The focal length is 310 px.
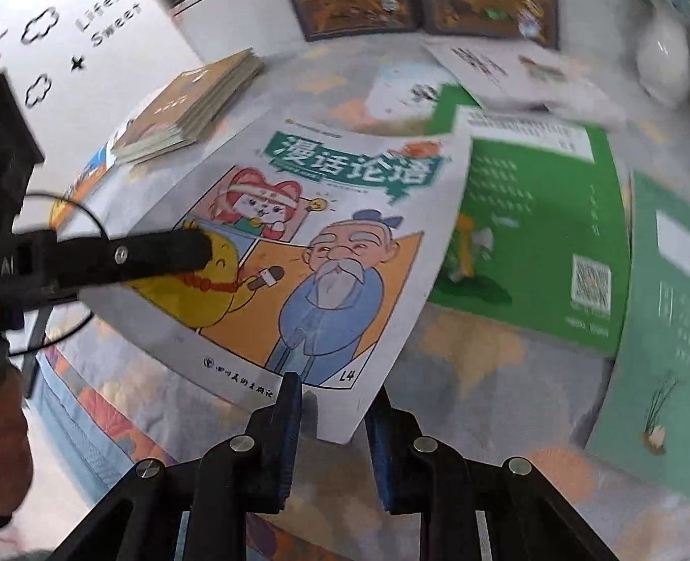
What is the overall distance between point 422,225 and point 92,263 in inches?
6.05

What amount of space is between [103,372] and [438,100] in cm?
39.4

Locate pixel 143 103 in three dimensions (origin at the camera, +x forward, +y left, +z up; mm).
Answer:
(614, 524, 488)

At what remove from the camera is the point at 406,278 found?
149mm

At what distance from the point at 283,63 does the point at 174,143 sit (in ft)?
0.741

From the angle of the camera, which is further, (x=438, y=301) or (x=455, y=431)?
(x=438, y=301)

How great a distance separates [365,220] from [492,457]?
0.144 meters

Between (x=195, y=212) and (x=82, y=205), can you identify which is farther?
(x=82, y=205)

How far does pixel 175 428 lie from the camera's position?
0.579 ft

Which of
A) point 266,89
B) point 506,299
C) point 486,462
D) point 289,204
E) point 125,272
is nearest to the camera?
point 125,272

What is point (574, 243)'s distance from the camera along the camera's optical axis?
15.3cm

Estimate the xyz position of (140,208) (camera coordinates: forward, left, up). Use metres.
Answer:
(0.313, 0.242, 0.092)

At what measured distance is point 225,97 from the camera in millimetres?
356

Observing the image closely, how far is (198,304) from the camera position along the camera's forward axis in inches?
5.69

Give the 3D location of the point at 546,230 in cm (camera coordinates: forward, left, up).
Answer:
(16.2, -12.3, 3.3)

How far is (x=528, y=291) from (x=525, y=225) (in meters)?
0.044

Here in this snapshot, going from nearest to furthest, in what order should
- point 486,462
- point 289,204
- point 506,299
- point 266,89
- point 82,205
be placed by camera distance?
point 486,462 → point 506,299 → point 289,204 → point 266,89 → point 82,205

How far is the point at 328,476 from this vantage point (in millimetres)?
143

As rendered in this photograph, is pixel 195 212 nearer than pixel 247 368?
No

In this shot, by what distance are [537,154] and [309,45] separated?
432 millimetres

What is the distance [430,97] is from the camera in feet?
0.815

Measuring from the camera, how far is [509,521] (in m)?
0.049

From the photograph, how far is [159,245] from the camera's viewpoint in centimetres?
10.7
